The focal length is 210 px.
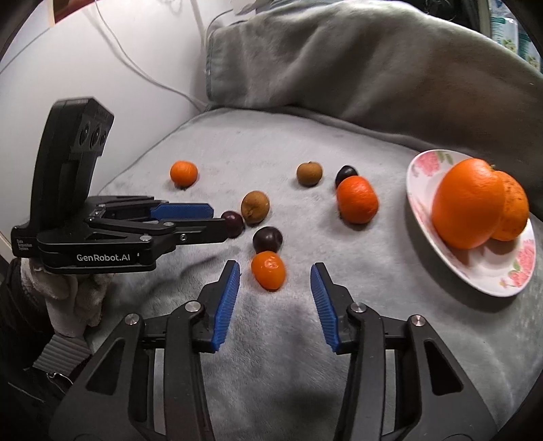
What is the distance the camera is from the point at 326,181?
21.5 cm

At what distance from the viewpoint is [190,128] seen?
386mm

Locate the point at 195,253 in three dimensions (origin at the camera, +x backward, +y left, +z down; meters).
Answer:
(-0.178, 0.070, 0.036)

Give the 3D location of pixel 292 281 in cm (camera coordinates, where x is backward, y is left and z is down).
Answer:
(-14.9, -1.4, 5.0)

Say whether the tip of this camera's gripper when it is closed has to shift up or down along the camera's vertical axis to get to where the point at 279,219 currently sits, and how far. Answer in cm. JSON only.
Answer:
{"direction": "up", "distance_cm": 3.1}

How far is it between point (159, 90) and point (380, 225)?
18.10 inches

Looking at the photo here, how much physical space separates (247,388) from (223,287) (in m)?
0.077

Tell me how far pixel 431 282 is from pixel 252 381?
0.147m

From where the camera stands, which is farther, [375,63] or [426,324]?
[375,63]

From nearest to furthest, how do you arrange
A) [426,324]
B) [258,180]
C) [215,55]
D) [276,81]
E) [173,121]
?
[426,324], [258,180], [276,81], [215,55], [173,121]

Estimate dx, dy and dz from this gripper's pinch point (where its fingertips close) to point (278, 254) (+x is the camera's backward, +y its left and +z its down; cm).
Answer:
(-3.8, -0.4, -0.4)

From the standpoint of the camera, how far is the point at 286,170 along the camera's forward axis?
0.781ft

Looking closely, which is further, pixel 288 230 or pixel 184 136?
pixel 184 136

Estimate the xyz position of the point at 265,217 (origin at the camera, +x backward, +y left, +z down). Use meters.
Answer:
(-0.196, 0.007, 0.003)

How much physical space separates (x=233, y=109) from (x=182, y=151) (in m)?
0.157

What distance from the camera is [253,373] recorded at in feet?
0.343

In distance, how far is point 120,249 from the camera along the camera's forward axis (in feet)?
0.275

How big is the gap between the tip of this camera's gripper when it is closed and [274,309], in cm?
3.0

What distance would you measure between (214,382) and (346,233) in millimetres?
155

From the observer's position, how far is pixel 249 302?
141mm

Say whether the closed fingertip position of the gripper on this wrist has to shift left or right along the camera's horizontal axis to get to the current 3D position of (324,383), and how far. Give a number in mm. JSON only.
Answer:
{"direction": "right", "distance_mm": 30}

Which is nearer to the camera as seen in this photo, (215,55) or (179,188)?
(179,188)

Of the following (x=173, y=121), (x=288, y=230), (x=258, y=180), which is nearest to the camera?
(x=288, y=230)

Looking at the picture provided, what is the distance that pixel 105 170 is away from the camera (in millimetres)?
308

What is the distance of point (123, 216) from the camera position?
14.5 centimetres

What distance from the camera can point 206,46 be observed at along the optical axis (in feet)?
1.095

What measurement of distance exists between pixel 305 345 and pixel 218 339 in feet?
0.238
